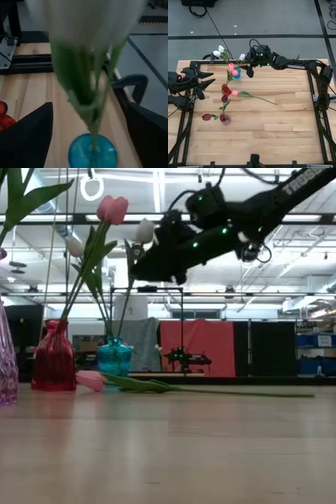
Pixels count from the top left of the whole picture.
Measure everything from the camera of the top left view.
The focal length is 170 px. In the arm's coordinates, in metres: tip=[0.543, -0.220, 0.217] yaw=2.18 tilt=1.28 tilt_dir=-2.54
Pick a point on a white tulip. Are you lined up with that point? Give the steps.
White tulip: pixel (84, 18)
Where the gripper would land if lowered straight down: (91, 109)
Error right in the picture: about -0.009 m
Error up in the picture: about 0.004 m
Picture right, in the arm's axes = (cos(yaw), sin(yaw)) = (cos(2.18), sin(2.18)) = (-0.572, 0.820)
Picture up, in the arm's axes = (-sin(yaw), cos(yaw)) = (-0.820, -0.572)
Move = error right * picture right + error up * picture up = -0.009 * (-0.572, 0.820) + 0.004 * (-0.820, -0.572) = (0.002, -0.010) m
Goal = tip + move = (0.543, -0.220) + (0.002, -0.010) = (0.545, -0.230) m
Distance to move = sqrt(0.002^2 + (-0.010)^2) = 0.010 m
Lined up (within 0.02 m)? 0.010 < 0.02, so yes
